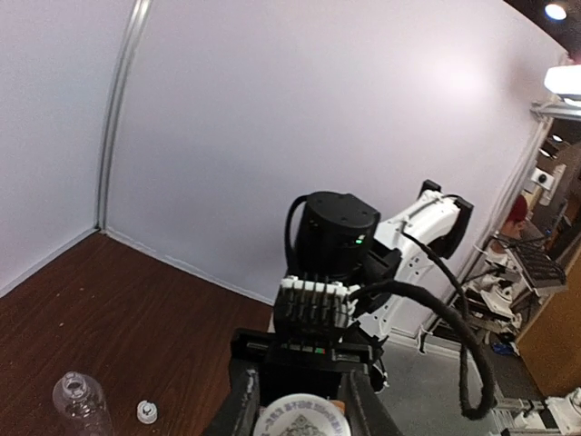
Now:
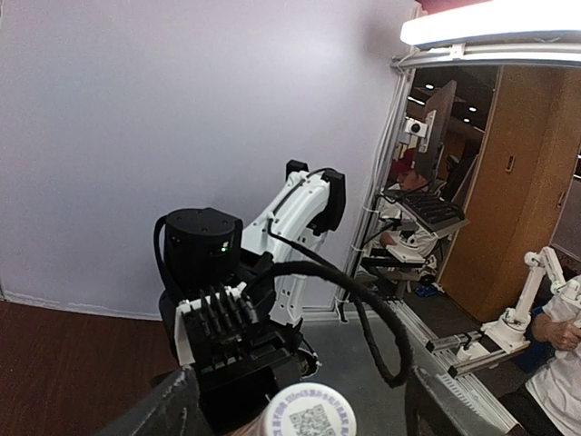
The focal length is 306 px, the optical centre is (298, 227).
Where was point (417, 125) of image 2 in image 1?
[544, 176]
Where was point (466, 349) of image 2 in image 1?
[525, 416]
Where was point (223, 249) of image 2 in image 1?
[358, 241]
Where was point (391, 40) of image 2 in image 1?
[535, 84]
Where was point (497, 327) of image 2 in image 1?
[562, 405]
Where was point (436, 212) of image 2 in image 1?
[541, 269]
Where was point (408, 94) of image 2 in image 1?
[541, 143]
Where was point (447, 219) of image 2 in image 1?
[548, 279]
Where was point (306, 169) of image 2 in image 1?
[440, 191]
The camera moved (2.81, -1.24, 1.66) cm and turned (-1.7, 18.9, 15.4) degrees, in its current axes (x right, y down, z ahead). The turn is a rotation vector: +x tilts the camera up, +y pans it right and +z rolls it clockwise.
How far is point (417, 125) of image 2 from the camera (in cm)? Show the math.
Same point in image 1: (544, 176)
Lens distortion: too large to triangulate
Depth ≈ 71.5 cm
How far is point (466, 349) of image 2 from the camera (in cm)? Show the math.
Same point in image 1: (525, 416)
Lens distortion: too large to triangulate
Depth ≈ 80.3 cm
